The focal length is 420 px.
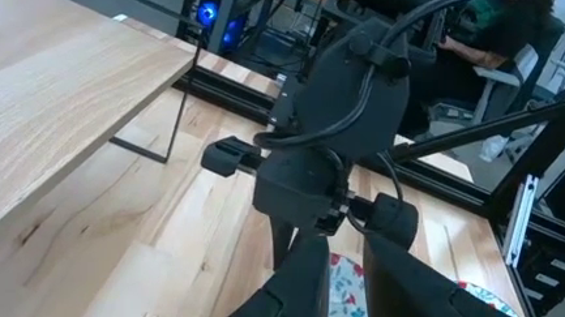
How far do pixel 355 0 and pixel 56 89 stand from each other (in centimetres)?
22.6

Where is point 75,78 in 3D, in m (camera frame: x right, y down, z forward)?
(-0.162, -0.062, 0.345)

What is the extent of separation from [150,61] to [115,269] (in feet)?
0.643

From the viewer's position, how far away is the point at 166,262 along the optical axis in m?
0.415

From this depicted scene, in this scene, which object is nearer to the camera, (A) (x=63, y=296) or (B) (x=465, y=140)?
(A) (x=63, y=296)

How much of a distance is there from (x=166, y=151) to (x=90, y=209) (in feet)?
0.460

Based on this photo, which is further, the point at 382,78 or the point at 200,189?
the point at 200,189

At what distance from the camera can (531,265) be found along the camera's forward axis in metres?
0.731

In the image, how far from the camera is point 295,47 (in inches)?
119.16

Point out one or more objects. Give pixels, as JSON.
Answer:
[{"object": "seated person", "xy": [517, 9]}]

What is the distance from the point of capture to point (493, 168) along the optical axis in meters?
2.981

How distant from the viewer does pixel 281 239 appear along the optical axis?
36.1cm

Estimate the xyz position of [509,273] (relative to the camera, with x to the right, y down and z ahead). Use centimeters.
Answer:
(34.4, 17.4, 60.7)

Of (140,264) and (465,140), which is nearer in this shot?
(140,264)

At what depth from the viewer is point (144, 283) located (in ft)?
1.271

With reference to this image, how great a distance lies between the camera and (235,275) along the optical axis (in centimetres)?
43.0

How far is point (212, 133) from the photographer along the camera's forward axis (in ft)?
2.063

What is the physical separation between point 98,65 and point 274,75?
2248 millimetres
